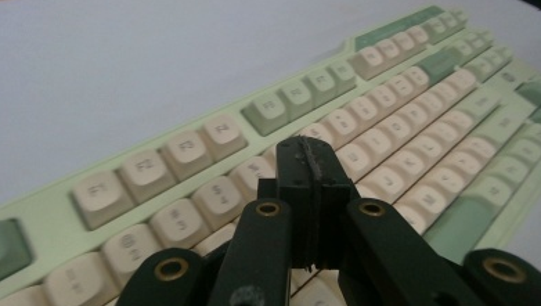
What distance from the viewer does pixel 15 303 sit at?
89 millimetres

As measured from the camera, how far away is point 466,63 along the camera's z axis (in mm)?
225

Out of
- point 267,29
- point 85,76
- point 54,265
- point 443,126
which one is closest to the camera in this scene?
point 54,265

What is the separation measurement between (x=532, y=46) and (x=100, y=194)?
424mm

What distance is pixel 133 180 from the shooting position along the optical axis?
0.383ft

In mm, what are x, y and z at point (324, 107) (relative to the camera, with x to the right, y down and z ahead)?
(30, -26, 171)

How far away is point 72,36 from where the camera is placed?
0.221 metres

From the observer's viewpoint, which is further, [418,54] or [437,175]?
[418,54]

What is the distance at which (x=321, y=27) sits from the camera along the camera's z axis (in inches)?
11.05

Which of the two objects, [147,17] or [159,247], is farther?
[147,17]

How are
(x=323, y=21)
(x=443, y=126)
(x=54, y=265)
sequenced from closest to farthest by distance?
1. (x=54, y=265)
2. (x=443, y=126)
3. (x=323, y=21)

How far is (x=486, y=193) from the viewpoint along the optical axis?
15.1 centimetres

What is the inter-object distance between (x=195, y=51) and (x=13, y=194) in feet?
0.485

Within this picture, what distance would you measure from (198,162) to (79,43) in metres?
0.162

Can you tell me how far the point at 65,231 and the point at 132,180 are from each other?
0.030m

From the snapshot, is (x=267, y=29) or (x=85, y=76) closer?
(x=85, y=76)

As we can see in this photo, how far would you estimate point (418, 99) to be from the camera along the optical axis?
184mm

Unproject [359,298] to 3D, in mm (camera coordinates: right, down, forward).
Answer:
(20, 34, 69)

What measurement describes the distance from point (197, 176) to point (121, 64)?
130 millimetres

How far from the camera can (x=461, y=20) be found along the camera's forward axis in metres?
0.245

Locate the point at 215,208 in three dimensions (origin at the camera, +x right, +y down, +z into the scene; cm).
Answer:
(-2.2, 2.2, 11.9)

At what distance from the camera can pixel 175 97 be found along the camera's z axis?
0.200m

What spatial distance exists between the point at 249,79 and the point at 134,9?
124 mm
